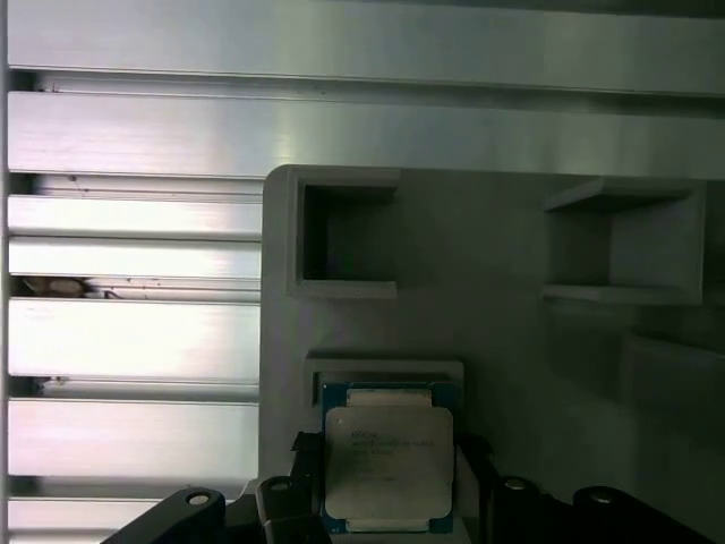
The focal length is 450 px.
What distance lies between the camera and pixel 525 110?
0.177 metres

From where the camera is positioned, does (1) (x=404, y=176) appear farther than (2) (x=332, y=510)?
Yes

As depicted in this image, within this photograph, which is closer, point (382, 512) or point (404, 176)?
point (382, 512)

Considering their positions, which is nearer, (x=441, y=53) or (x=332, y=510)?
(x=332, y=510)

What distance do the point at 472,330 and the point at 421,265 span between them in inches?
1.25

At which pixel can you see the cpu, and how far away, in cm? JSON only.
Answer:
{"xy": [387, 459], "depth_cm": 14.3}

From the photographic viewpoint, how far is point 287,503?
0.331 feet

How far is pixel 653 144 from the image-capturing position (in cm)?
17.7

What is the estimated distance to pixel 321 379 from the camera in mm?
158

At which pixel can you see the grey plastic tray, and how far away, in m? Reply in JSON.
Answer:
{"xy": [487, 329], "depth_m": 0.173}

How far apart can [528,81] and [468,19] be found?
0.034 m

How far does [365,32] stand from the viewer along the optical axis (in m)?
0.173

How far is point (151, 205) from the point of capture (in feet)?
0.570

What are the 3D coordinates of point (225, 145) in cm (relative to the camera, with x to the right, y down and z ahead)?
(-5.3, -5.1, 17.3)

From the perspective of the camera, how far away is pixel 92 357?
0.574 feet

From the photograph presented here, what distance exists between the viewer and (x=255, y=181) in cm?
17.4

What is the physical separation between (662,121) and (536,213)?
6.5cm

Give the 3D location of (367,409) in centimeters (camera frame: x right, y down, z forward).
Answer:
(0.2, 4.3, 14.4)

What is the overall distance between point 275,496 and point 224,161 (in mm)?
123
